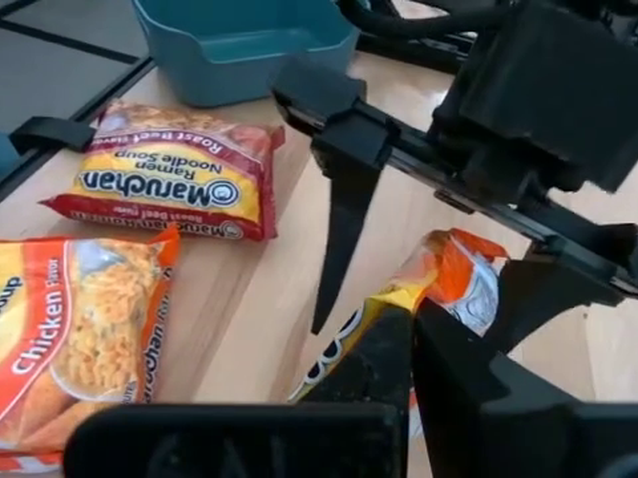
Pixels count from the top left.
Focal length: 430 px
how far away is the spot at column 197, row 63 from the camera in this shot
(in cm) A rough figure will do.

36

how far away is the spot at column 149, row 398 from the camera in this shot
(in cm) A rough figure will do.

23

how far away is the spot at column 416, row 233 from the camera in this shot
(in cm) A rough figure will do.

33

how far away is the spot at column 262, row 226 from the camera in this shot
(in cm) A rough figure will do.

30

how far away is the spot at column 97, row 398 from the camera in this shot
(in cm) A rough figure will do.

21

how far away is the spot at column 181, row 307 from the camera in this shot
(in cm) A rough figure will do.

28

